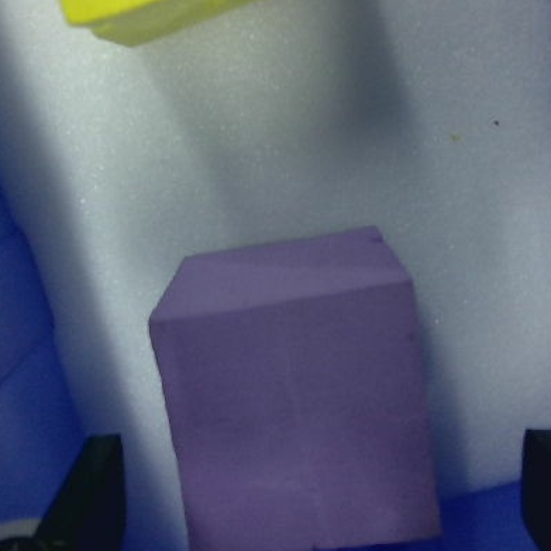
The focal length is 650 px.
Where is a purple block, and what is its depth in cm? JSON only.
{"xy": [293, 403], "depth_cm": 14.8}
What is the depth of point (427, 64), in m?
0.192
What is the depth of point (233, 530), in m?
0.154
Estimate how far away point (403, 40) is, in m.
0.190
